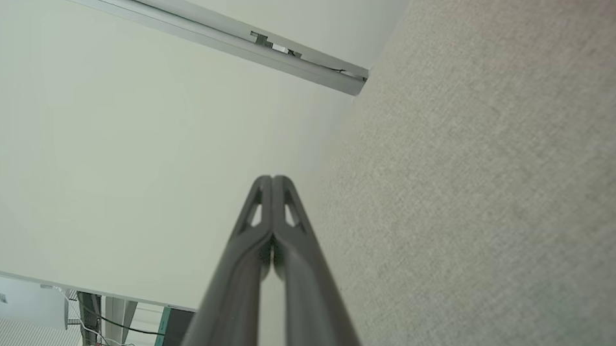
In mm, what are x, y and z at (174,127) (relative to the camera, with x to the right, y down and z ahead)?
(-310, -107, 712)

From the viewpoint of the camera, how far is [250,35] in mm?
611

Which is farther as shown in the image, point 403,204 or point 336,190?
point 336,190

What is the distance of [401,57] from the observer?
1.034 feet

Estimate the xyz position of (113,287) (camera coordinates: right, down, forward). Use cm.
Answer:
(-69.9, 41.3, 107.8)

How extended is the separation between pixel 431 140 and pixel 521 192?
0.255 feet

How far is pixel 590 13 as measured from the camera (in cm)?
15.2

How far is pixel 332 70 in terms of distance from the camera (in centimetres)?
67.6

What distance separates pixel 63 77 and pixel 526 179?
79.5 cm

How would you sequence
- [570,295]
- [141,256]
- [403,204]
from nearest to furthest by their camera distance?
[570,295], [403,204], [141,256]

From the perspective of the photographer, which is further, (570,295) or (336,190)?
(336,190)

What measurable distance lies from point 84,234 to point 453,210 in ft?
3.467

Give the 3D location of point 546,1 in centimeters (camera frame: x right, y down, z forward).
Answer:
(12.7, -9.2, 17.5)

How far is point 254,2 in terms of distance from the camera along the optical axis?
572mm

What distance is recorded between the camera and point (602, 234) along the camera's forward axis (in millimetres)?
128

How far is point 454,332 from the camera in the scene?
0.575ft

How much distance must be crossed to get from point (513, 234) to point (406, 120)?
13.0cm

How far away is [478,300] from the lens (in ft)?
0.550

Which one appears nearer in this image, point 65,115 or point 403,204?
point 403,204

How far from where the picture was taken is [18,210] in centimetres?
82.6

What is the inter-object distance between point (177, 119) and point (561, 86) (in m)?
0.690

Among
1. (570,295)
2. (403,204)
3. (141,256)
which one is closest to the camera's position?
(570,295)

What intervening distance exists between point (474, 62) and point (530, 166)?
8.6cm
